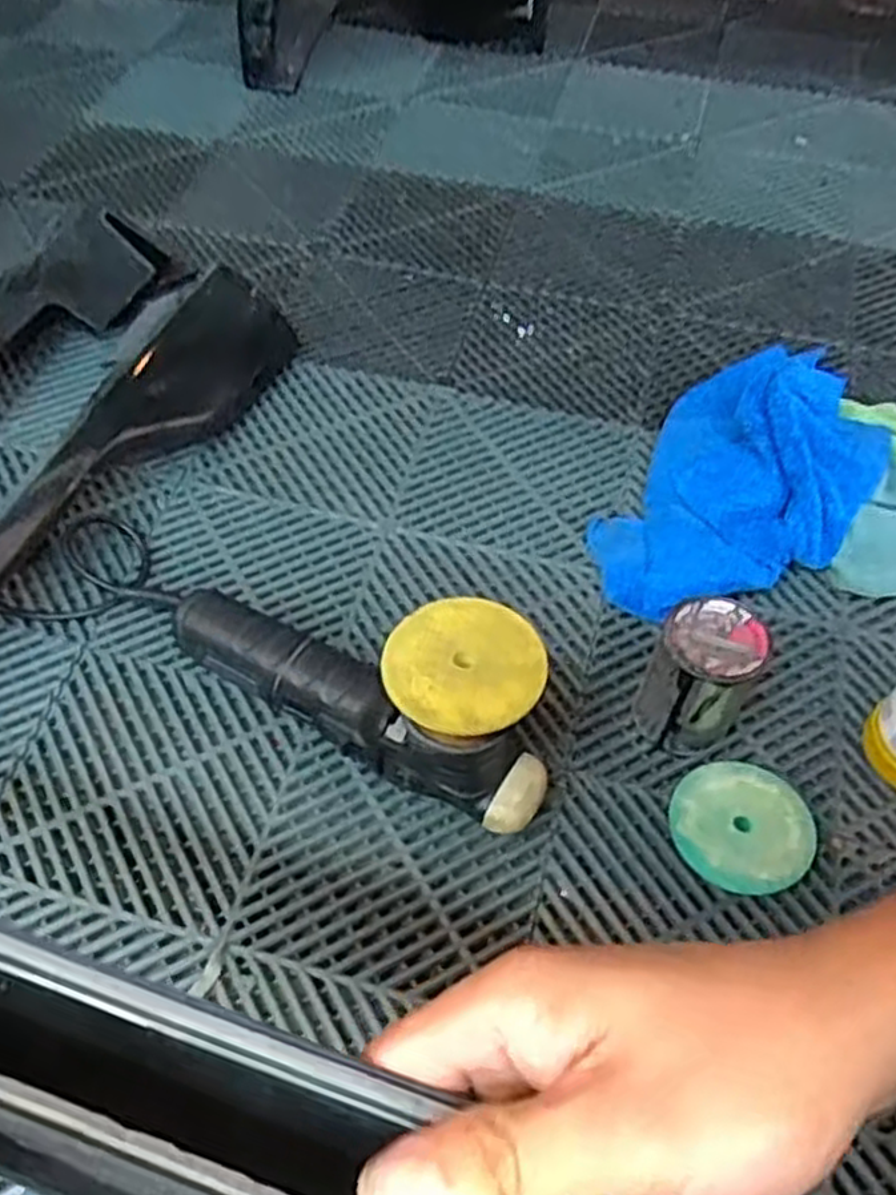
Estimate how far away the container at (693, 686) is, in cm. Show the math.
Opposite edges: (734, 600), (673, 754)
Real size ≈ 12.3 cm
Apparent size = √((734 − 673)² + (754 − 600)²) = 166 px
Focal length ≈ 950 px
Distance = focal length × real size ÷ apparent size = 950 × 12.3 ÷ 166 = 70.4 cm
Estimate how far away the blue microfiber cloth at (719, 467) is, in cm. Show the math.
Opposite edges: (821, 354), (637, 619)
Real size ≈ 28.6 cm
Apparent size = √((821 − 637)² + (619 − 354)²) = 323 px
Distance = focal length × real size ÷ apparent size = 950 × 28.6 ÷ 323 = 84.1 cm
